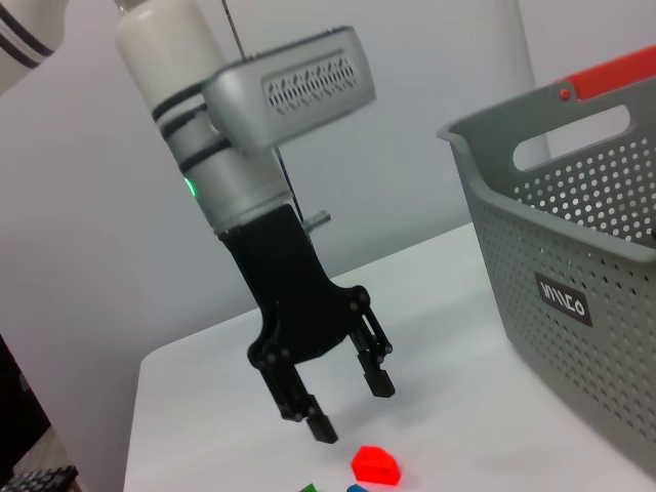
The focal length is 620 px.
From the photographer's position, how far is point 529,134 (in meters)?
0.535

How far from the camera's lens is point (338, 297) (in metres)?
0.416

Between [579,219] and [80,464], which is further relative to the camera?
[80,464]

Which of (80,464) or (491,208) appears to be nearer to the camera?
(491,208)

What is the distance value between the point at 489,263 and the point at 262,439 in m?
0.242

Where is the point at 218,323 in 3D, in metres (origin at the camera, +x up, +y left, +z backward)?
(-0.103, 0.159, -0.853)

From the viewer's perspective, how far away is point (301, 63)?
1.146 feet

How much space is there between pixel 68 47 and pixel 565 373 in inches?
24.75

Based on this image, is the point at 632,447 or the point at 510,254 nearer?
the point at 632,447

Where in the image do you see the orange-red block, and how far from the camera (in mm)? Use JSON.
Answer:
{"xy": [376, 464], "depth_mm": 434}

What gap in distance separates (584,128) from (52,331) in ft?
2.350

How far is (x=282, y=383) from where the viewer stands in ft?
1.324

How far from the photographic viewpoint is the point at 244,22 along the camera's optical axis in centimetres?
75.4

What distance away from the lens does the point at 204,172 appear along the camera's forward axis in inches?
14.83

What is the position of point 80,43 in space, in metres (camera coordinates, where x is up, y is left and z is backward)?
(0.235, 0.291, -0.718)

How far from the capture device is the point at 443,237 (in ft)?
2.758

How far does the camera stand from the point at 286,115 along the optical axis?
1.139ft
